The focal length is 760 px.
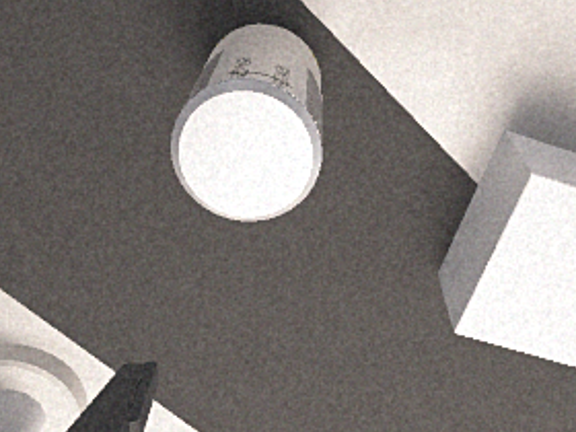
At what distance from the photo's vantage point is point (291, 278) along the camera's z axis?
49.9cm

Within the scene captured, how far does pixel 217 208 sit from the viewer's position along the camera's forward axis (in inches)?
13.55

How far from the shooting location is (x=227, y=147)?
332 mm

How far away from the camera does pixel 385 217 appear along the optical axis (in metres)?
0.48

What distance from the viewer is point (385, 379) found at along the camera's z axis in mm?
531

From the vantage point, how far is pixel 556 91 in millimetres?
439

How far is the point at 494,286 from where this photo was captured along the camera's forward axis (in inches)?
16.38

